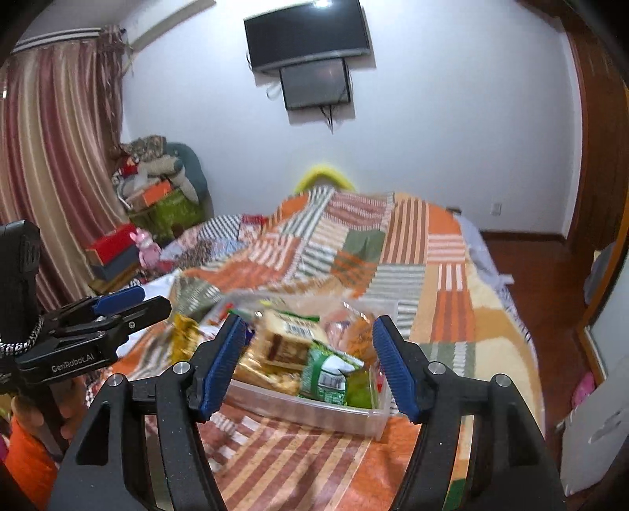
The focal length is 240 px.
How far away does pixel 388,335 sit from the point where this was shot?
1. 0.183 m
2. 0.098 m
2
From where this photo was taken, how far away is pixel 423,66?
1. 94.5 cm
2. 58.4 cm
1
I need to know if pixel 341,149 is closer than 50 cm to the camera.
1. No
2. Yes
1
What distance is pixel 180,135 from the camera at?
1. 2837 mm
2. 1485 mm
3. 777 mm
2
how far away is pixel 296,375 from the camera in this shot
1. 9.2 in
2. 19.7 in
1
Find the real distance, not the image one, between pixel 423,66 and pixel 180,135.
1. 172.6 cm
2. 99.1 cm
1
